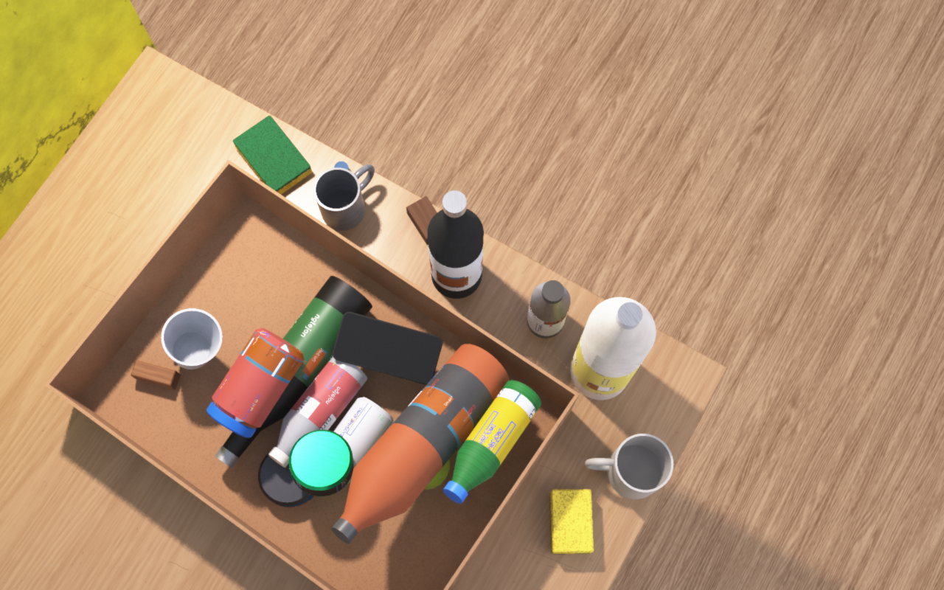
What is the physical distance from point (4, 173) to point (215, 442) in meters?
0.493

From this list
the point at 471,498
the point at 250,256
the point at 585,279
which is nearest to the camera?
the point at 471,498

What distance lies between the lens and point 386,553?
154.4 centimetres

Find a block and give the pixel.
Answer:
(421, 215)

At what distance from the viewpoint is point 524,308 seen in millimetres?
1649

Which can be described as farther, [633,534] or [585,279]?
[585,279]

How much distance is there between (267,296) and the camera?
1.649m

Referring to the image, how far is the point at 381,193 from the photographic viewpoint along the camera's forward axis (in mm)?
1700

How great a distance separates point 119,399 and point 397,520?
1.445 ft

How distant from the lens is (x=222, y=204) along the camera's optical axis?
1.645m

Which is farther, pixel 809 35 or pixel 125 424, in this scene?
pixel 809 35

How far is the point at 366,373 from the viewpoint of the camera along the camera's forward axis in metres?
1.616

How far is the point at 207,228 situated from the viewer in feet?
5.412

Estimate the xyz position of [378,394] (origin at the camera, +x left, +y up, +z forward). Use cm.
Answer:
(13.6, -14.4, 160.8)

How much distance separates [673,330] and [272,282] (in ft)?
3.628

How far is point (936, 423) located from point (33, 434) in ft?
6.020

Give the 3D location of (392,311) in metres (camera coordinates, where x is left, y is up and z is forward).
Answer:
(0.118, -0.025, 1.643)

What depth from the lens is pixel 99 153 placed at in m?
1.716
